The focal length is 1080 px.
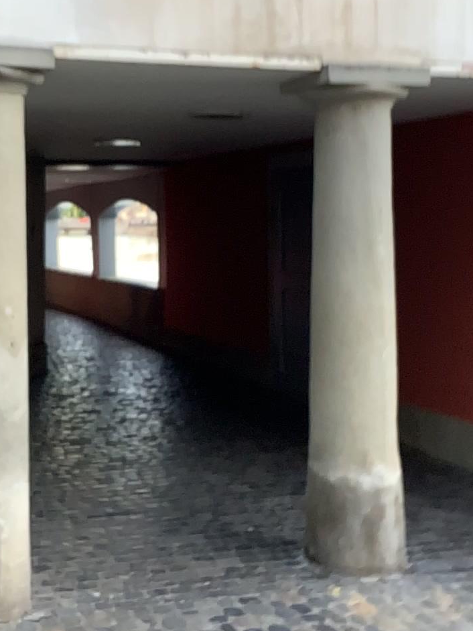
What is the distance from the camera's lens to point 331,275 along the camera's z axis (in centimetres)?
475

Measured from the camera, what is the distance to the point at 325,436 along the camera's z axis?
191 inches

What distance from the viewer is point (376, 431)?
15.8 feet

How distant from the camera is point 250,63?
14.8ft

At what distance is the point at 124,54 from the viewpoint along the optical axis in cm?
423

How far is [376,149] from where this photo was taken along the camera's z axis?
186 inches

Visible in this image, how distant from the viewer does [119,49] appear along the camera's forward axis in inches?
166

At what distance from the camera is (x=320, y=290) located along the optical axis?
188 inches

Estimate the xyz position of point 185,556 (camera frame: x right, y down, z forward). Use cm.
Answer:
(-23, 106, 485)

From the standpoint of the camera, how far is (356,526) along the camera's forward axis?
15.7 ft
